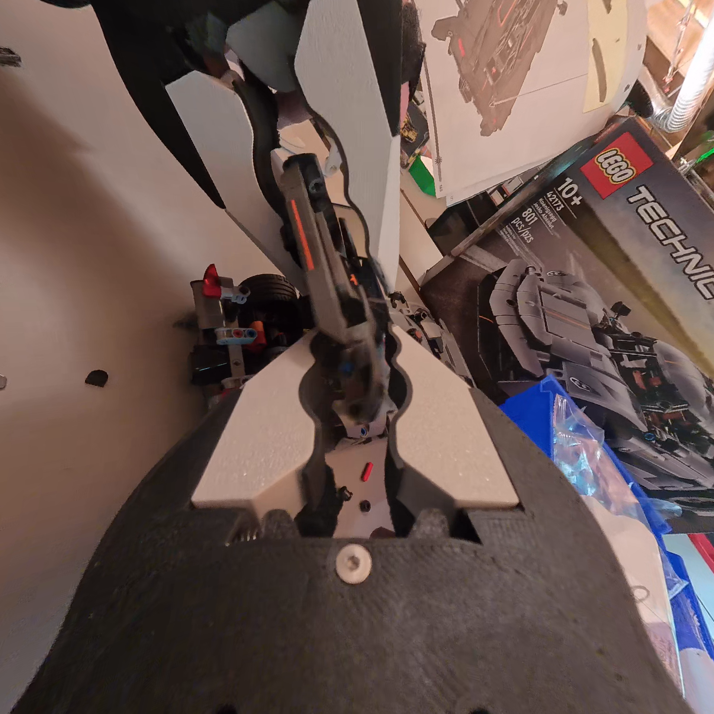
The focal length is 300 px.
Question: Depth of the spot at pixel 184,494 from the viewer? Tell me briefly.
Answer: About 6.3 centimeters from the camera.

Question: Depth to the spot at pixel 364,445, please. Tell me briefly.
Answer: Depth: 24.4 centimeters.

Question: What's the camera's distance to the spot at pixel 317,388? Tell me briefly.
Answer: It's roughly 10.4 centimeters from the lens.

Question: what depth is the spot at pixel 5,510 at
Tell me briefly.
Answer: 11.8 centimeters from the camera.

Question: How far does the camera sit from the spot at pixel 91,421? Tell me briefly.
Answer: That's 14.7 centimeters.

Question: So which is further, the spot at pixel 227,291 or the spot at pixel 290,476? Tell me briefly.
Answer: My answer is the spot at pixel 227,291.

